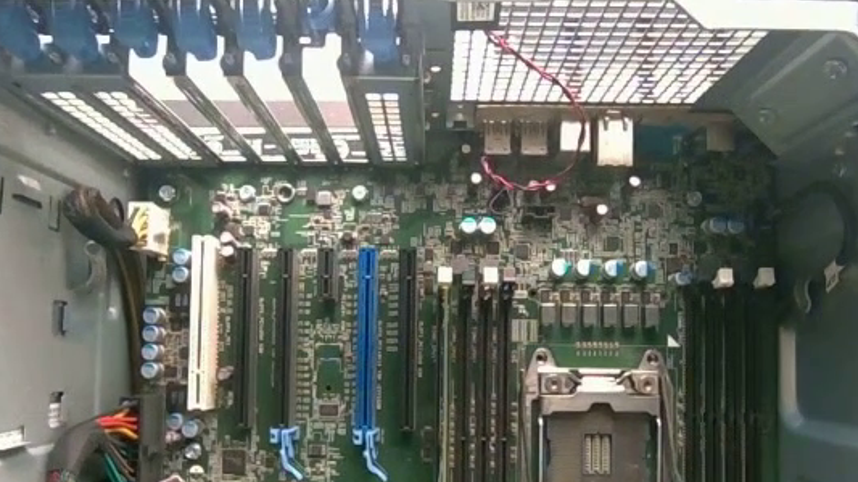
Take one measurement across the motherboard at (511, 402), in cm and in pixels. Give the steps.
Real span ~ 30.7 cm
Edges: (168, 406), (775, 400)
Span in the image = sqrt((775 - 168)**2 + (406 - 400)**2) = 607 px
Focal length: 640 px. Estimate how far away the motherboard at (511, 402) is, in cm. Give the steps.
Depth = focal length * real span / span in the image = 640 * 30.7 / 607 = 32.4 cm
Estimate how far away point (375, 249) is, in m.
0.32
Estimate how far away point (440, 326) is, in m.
0.32
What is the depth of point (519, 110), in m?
0.30
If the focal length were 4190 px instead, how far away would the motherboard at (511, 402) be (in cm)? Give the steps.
Depth = focal length * real span / span in the image = 4190 * 30.7 / 607 = 211.9 cm
